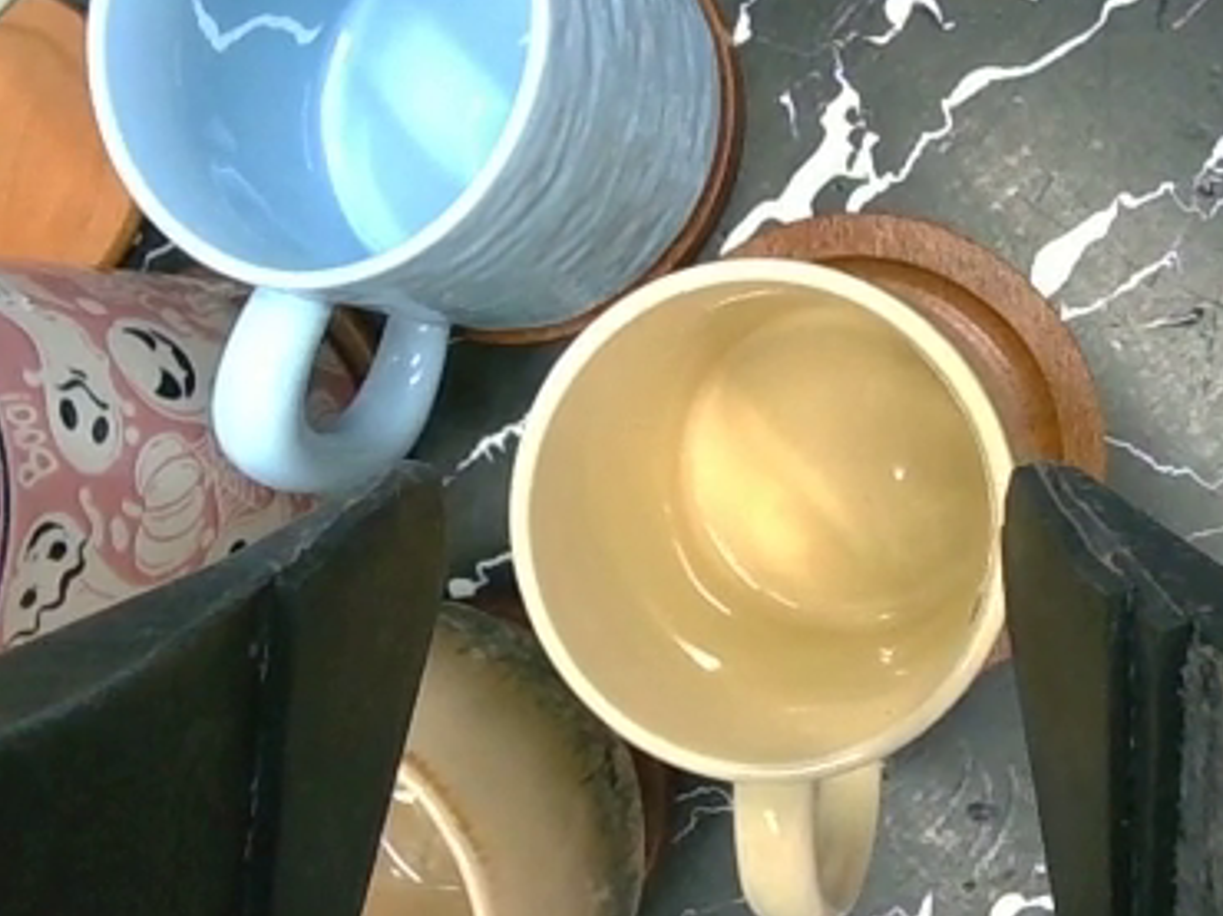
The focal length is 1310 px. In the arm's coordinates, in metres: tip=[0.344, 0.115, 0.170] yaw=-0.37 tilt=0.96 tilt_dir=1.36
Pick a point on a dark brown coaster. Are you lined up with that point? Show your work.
Dark brown coaster: at (963, 286)
Spot straight below the gripper: (879, 452)
Offset right in the picture: about 0.019 m
Offset up in the picture: about 0.036 m
Picture right, in the arm's axes = (cos(yaw), sin(yaw)) = (cos(-0.37), sin(-0.37)) = (0.932, -0.362)
Picture up, in the arm's axes = (-sin(yaw), cos(yaw)) = (0.362, 0.932)
Move = offset right * picture right + offset up * picture up = 0.019 * (0.932, -0.362) + 0.036 * (0.362, 0.932) = (0.031, 0.027) m
New position = tip + move = (0.344, 0.115) + (0.031, 0.027) = (0.375, 0.142) m
Distance to move = sqrt(0.031^2 + 0.027^2) = 0.041 m
Lined up (within 0.02 m)? 0.041 >= 0.02, so no
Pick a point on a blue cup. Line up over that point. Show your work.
Blue cup: at (404, 77)
Spot straight below the gripper: (879, 452)
Offset right in the picture: about -0.110 m
Offset up in the picture: about 0.088 m
Picture right, in the arm's axes = (cos(yaw), sin(yaw)) = (cos(-0.37), sin(-0.37)) = (0.932, -0.362)
Picture up, in the arm's axes = (-sin(yaw), cos(yaw)) = (0.362, 0.932)
Move = offset right * picture right + offset up * picture up = -0.110 * (0.932, -0.362) + 0.088 * (0.362, 0.932) = (-0.071, 0.122) m
New position = tip + move = (0.344, 0.115) + (-0.071, 0.122) = (0.273, 0.237) m
Distance to move = sqrt((-0.071)^2 + 0.122^2) = 0.141 m
Lined up already (within 0.02 m)? 0.141 >= 0.02, so no
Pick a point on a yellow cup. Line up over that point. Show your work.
Yellow cup: at (765, 461)
Spot straight below the gripper: (879, 452)
Offset right in the picture: about -0.026 m
Offset up in the picture: about -0.003 m
Picture right, in the arm's axes = (cos(yaw), sin(yaw)) = (cos(-0.37), sin(-0.37)) = (0.932, -0.362)
Picture up, in the arm's axes = (-sin(yaw), cos(yaw)) = (0.362, 0.932)
Move = offset right * picture right + offset up * picture up = -0.026 * (0.932, -0.362) + (-0.003) * (0.362, 0.932) = (-0.025, 0.007) m
New position = tip + move = (0.344, 0.115) + (-0.025, 0.007) = (0.319, 0.122) m
Distance to move = sqrt((-0.025)^2 + 0.007^2) = 0.026 m
Lined up already (within 0.02 m)? 0.026 >= 0.02, so no
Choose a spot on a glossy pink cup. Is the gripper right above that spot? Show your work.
Glossy pink cup: at (31, 418)
Spot straight below the gripper: (879, 452)
Offset right in the picture: about -0.124 m
Offset up in the picture: about 0.008 m
Picture right, in the arm's axes = (cos(yaw), sin(yaw)) = (cos(-0.37), sin(-0.37)) = (0.932, -0.362)
Picture up, in the arm's axes = (-sin(yaw), cos(yaw)) = (0.362, 0.932)
Move = offset right * picture right + offset up * picture up = -0.124 * (0.932, -0.362) + 0.008 * (0.362, 0.932) = (-0.113, 0.052) m
New position = tip + move = (0.344, 0.115) + (-0.113, 0.052) = (0.231, 0.167) m
Distance to move = sqrt((-0.113)^2 + 0.052^2) = 0.124 m
Lined up (within 0.02 m)? 0.124 >= 0.02, so no
